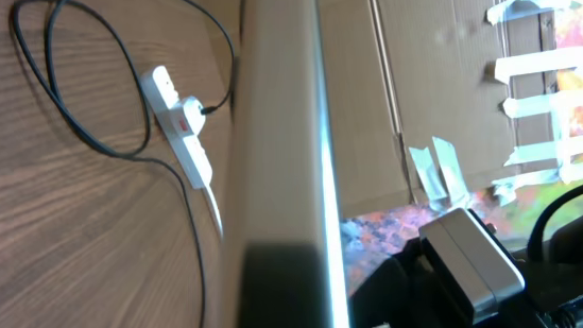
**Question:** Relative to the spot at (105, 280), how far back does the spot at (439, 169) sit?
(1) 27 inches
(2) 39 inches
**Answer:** 1

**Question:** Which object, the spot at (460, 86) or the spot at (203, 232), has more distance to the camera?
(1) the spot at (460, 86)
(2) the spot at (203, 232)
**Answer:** 1

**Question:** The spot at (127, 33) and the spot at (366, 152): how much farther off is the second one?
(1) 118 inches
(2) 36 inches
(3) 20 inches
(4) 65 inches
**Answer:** 3

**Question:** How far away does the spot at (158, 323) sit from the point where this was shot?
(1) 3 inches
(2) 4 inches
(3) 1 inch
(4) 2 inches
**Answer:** 1

